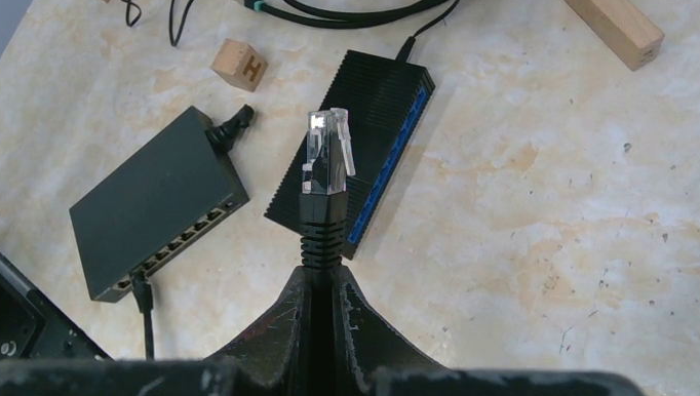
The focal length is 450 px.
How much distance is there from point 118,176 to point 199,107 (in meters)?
0.097

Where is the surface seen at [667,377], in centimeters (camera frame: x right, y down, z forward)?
(16.3, 9.2, 22.7)

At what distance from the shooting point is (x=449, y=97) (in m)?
0.321

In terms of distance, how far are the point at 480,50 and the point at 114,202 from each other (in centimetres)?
32.7

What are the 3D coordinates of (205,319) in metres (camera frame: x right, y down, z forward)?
(-0.114, 0.096, 0.343)

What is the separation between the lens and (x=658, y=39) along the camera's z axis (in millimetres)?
256

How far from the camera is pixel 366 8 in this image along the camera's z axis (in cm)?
37.4

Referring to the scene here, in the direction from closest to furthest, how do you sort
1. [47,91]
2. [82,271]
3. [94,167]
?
[82,271] < [94,167] < [47,91]

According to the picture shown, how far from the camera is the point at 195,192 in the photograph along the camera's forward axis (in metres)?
0.353

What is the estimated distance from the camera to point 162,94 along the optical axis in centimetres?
44.0

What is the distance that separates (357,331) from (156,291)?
331mm

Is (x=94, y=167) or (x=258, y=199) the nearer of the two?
(x=258, y=199)

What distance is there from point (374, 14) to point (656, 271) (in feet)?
0.866

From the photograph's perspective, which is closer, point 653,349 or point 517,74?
point 653,349

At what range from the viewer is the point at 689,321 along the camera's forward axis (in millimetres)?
231

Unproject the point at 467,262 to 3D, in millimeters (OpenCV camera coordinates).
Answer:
(74, 41, 282)

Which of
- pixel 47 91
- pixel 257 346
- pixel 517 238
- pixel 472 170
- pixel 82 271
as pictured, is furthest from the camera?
pixel 47 91

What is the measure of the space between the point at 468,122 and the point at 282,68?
0.173 metres

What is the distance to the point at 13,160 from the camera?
509 mm

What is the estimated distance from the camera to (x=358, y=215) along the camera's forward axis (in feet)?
0.971

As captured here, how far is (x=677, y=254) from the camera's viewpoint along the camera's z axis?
242 millimetres

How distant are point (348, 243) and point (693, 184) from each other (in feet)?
0.663

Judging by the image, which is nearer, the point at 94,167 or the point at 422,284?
the point at 422,284
